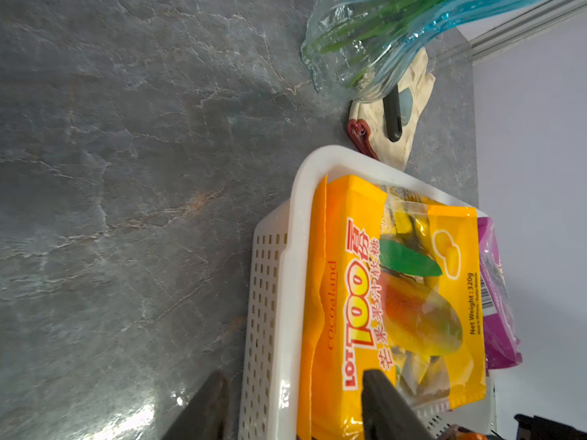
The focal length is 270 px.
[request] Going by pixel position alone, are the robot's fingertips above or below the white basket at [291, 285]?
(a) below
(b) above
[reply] a
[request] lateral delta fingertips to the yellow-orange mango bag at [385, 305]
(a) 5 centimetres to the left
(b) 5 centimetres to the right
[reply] b
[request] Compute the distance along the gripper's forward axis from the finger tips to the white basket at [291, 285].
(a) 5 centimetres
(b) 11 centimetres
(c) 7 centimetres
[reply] a
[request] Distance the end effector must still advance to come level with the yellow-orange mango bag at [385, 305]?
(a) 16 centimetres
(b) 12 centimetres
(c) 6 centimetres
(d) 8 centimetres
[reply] c
